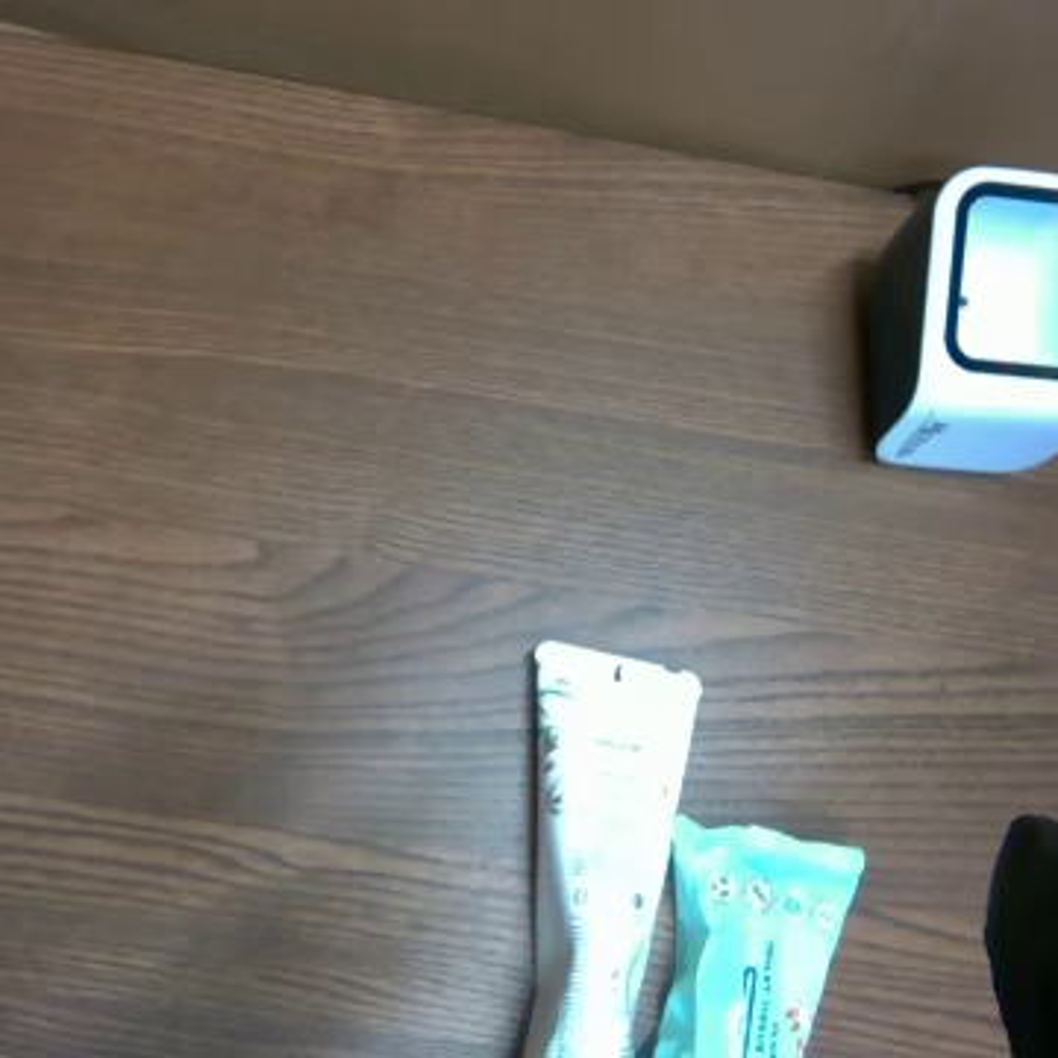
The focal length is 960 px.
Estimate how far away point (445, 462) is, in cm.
45.7
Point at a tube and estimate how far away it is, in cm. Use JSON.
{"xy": [768, 883], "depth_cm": 38.8}
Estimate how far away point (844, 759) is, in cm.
43.4
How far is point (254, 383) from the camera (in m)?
0.459
